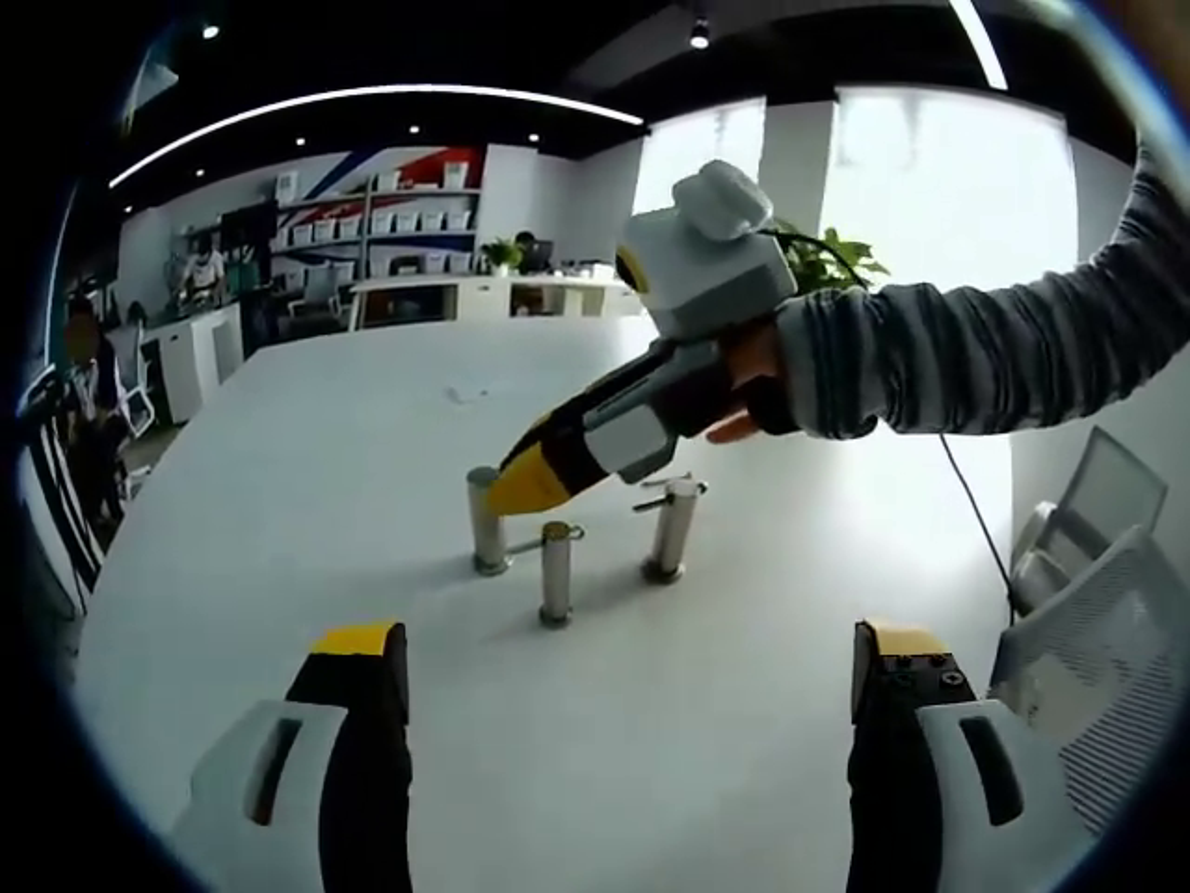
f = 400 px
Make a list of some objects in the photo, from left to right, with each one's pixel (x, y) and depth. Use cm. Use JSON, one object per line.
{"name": "white storage bin", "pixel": [406, 222], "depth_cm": 379.5}
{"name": "white storage bin", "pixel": [434, 263], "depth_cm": 424.1}
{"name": "white storage bin", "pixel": [454, 172], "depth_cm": 382.3}
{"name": "white desk", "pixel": [467, 296], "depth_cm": 260.2}
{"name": "silver metal cylinder", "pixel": [489, 557], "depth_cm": 22.4}
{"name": "green potted plant", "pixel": [502, 255], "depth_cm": 294.9}
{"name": "silver metal cylinder", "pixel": [555, 611], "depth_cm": 19.7}
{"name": "silver metal cylinder", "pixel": [664, 564], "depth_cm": 24.0}
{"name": "green potted plant", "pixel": [815, 266], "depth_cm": 72.6}

